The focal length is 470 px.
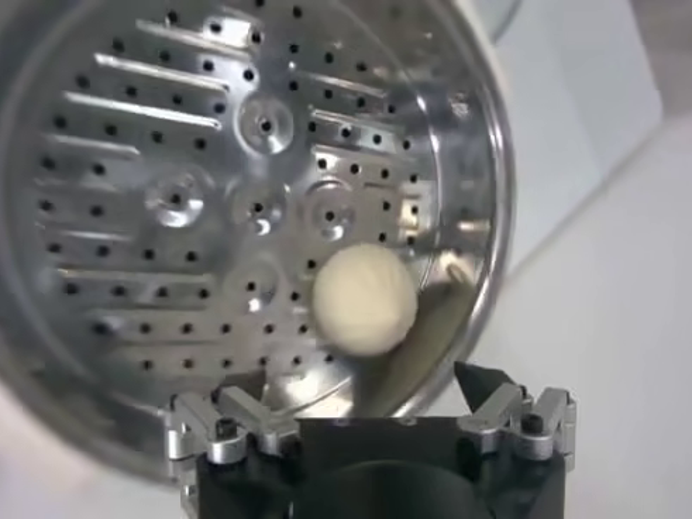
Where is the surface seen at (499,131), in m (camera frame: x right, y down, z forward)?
(0.095, -0.079, 0.292)

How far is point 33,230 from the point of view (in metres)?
0.247

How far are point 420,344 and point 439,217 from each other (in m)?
0.097

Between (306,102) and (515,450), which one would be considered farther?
(306,102)

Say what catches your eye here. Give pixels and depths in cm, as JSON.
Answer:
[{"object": "baozi", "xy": [367, 299], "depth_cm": 29.4}]

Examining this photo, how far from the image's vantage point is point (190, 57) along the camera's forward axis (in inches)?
10.77

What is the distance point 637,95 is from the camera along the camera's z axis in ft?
2.070

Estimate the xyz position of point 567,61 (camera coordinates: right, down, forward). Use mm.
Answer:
(272, -243, 575)

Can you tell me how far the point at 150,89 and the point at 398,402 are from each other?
0.773ft

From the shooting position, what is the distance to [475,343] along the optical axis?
288 millimetres

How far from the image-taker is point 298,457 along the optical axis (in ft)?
0.466

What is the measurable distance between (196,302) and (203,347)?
0.096 feet

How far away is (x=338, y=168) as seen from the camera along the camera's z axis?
1.049ft

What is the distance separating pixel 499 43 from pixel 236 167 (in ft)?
1.286

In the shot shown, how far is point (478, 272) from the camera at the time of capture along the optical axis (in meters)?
0.308

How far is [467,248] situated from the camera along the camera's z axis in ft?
1.056

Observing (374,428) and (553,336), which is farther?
(553,336)

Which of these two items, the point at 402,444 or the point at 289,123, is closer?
the point at 402,444
